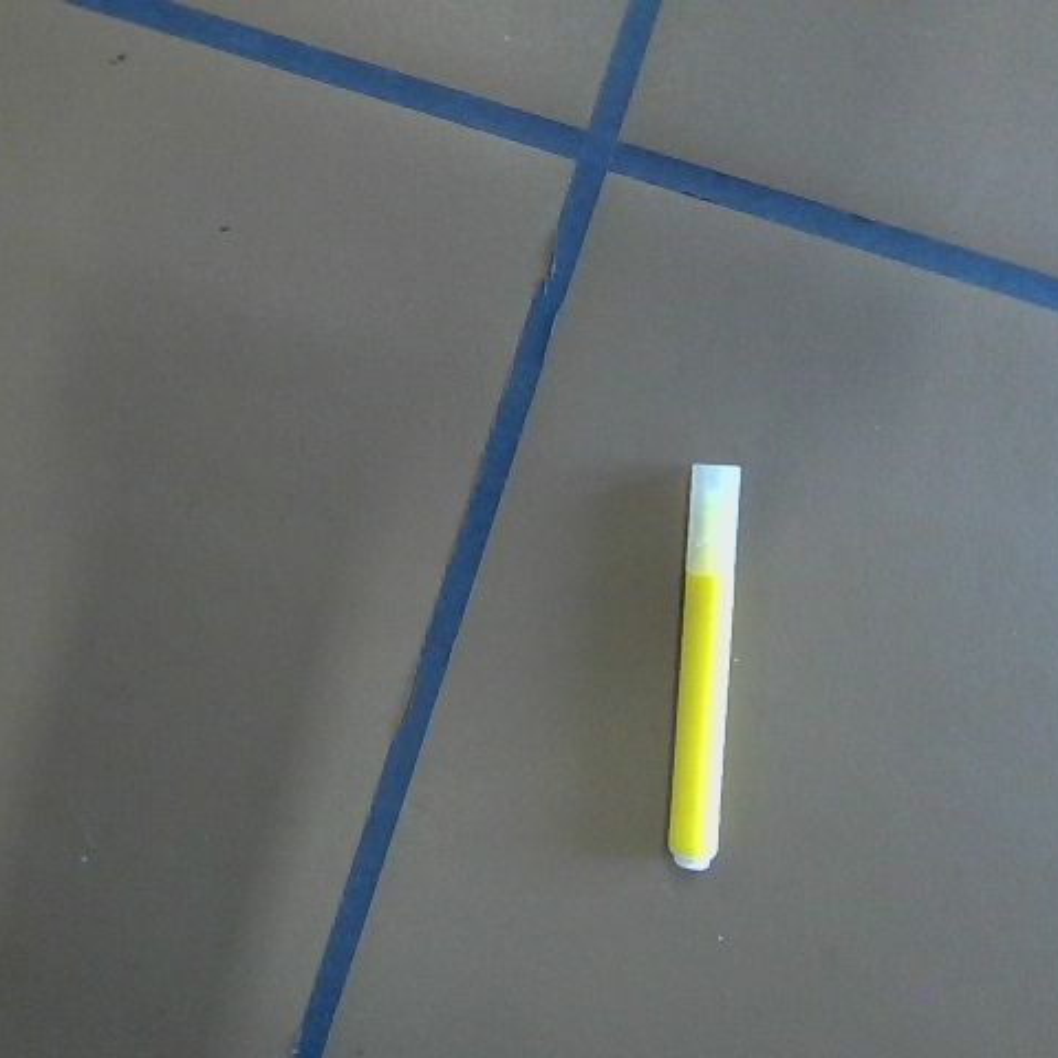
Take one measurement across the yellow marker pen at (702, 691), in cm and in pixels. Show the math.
Physical size ≈ 13.4 cm
Endpoints: (692, 869), (715, 466)
Size in pixels = sqrt((715 - 692)^2 + (869 - 466)^2) = 404 px
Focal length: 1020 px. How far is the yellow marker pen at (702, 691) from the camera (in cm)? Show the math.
Distance = focal length * physical size / size in pixels = 1020 * 13.4 / 404 = 33.8 cm
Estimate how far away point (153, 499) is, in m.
0.343
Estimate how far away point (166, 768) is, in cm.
34.7
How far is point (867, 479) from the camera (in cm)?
33.6
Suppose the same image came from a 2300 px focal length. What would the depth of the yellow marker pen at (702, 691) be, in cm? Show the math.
Distance = focal length * physical size / size in pixels = 2300 * 13.4 / 404 = 76.3 cm
